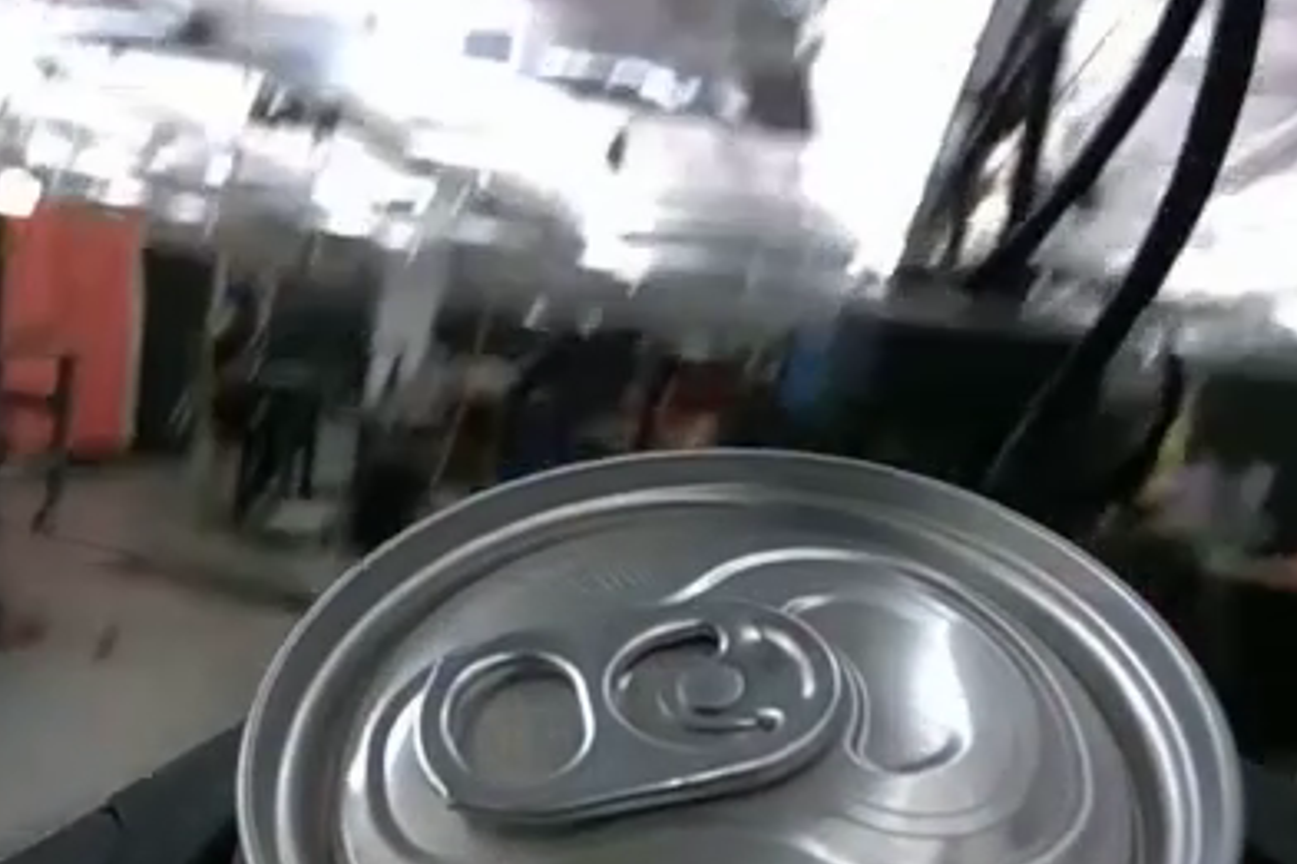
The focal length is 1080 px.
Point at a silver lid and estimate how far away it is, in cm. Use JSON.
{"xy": [742, 786], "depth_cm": 7.0}
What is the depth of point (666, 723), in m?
0.074
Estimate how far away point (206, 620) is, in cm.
452.7
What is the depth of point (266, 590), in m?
5.085
